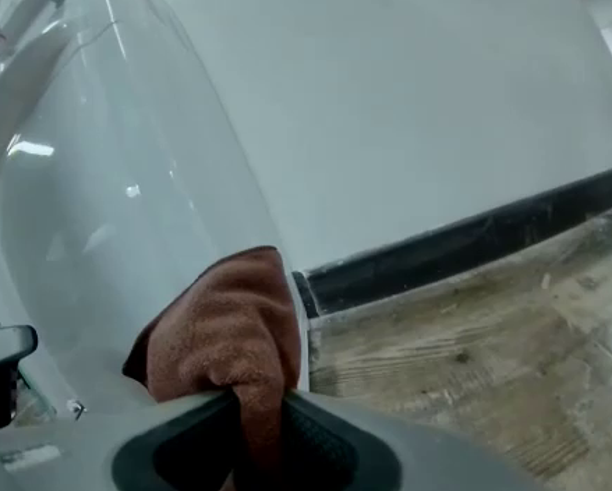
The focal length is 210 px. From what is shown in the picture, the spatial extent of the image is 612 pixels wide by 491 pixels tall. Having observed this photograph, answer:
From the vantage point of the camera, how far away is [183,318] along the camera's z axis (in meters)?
0.092

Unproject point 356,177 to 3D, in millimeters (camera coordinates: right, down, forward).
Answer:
(82, -110, 349)

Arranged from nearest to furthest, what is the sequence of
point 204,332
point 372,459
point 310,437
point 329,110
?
point 372,459, point 310,437, point 204,332, point 329,110

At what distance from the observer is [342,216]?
36.1 centimetres

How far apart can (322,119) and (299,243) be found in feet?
0.694

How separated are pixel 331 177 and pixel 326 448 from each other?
349 mm

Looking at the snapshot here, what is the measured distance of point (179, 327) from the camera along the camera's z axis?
8.9 centimetres

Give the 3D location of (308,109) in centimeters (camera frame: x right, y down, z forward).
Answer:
(1.2, -22.6, 33.5)

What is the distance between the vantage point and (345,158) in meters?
0.346

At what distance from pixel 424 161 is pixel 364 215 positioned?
5.43 inches

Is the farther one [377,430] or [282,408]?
[282,408]

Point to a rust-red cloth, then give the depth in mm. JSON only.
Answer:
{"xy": [223, 332], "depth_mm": 91}

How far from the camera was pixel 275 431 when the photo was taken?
0.250 feet

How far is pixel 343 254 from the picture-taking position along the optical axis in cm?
37.1

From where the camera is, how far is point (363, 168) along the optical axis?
13.62 inches

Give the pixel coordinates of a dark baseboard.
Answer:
[483, 240]

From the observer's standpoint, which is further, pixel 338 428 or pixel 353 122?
pixel 353 122

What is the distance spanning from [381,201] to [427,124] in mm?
155

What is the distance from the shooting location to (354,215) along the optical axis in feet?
1.178
